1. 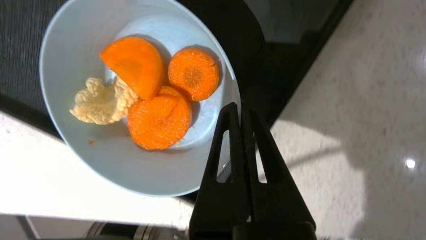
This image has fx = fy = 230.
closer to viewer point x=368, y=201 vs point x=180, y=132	point x=180, y=132
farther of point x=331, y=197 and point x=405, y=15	point x=331, y=197
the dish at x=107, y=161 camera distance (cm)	16.2
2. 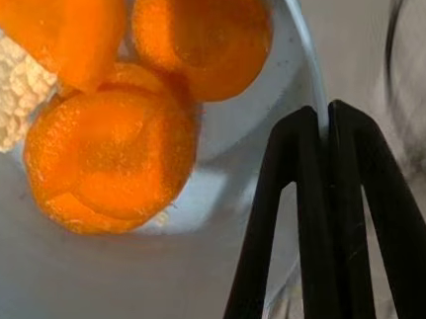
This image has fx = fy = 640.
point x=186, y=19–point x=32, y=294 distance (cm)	7.4
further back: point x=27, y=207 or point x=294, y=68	point x=27, y=207
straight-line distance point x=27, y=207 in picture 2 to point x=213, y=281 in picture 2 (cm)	5.5
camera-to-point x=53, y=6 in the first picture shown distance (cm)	17.2
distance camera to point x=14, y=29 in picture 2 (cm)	14.5
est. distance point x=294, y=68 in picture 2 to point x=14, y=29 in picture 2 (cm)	6.3
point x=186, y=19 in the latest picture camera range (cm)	13.9
